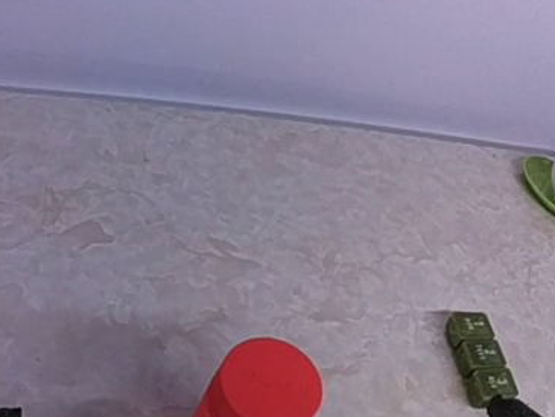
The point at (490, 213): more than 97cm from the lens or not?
no

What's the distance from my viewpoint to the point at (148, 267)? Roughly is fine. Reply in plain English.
The point at (148, 267) is at a depth of 41cm.

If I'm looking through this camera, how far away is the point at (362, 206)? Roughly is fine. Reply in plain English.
The point at (362, 206) lies at roughly 56cm from the camera.

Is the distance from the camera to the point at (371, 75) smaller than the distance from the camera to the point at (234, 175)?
no

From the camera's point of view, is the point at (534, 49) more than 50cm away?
yes

